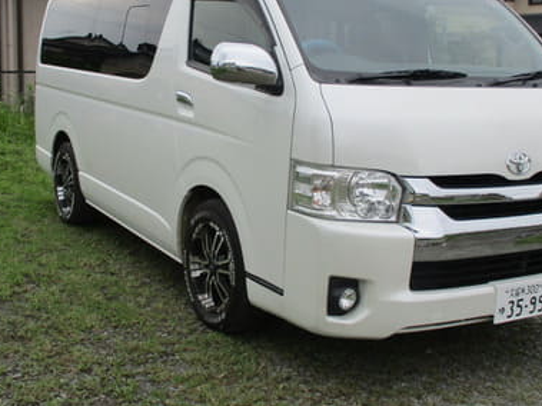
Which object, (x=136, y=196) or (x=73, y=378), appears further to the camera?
(x=136, y=196)

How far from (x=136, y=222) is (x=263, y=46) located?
1.80m

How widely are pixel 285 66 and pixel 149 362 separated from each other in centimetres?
164

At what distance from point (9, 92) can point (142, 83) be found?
10.0 m

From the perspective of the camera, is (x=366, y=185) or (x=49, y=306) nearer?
(x=366, y=185)

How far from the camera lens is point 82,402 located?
134 inches

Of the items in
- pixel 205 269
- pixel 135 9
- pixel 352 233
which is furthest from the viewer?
pixel 135 9

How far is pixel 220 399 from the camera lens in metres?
3.47

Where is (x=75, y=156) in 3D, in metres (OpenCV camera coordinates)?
(-1.62, -0.38, 6.15)

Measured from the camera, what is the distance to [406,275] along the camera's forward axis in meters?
3.34

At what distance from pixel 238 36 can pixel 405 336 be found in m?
1.92

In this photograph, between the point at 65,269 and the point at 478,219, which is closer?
the point at 478,219

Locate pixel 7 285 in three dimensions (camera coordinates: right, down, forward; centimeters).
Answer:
(-172, 54, 487)

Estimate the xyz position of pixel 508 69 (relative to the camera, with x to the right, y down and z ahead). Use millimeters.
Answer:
(1277, -722, 4114)

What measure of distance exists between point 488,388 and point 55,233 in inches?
149

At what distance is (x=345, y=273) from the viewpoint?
3324mm

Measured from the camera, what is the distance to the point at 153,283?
16.6 feet

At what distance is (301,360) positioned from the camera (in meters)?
3.92

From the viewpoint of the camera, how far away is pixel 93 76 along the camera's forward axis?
5618mm

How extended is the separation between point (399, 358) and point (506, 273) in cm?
76

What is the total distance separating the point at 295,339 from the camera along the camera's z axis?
4.17m

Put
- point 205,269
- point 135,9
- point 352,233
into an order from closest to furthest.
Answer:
point 352,233
point 205,269
point 135,9

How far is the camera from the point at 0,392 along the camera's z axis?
3.45m
